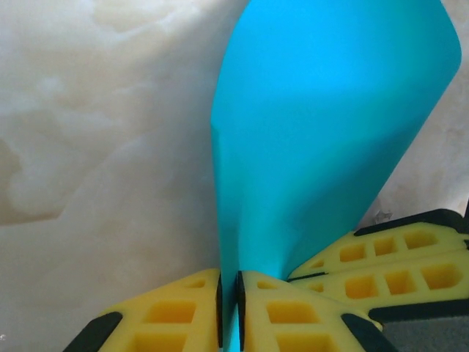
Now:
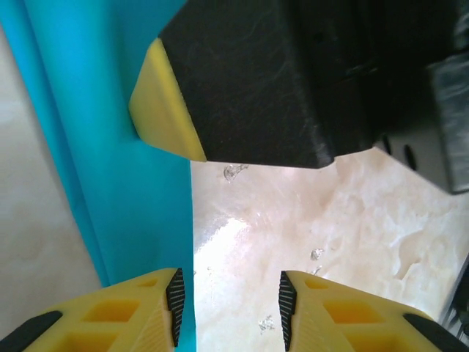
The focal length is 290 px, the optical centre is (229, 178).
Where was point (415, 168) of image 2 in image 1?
moved
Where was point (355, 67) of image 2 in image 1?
out of view
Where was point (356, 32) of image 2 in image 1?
out of view
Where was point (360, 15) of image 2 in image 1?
out of view
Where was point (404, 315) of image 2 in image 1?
on the gripper
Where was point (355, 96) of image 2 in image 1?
out of view
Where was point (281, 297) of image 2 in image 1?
on the gripper
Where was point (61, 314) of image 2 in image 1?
on the gripper
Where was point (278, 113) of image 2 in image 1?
out of view
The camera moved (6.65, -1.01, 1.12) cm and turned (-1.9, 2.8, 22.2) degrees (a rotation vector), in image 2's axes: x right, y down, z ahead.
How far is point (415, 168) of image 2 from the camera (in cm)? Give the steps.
Match in image 1: it moved, so can't triangulate
Estimated depth ≈ 6.0 cm
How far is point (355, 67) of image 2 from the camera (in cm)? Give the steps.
Match in image 1: out of view, so can't triangulate
Estimated depth ≈ 7.0 cm
